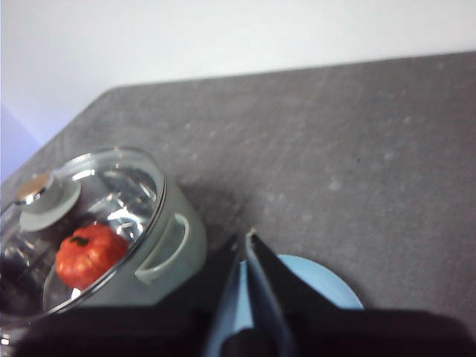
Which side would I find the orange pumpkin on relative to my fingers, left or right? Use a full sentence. Relative to my fingers, the orange pumpkin is on my left.
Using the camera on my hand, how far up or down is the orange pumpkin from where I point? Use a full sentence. Viewed through the wrist-mounted camera, the orange pumpkin is displaced vertically from the gripper's boresight by 138 mm down.
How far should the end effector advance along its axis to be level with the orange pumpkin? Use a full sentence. The orange pumpkin lies ahead of the gripper tips, along the gripper axis, by 192 mm.
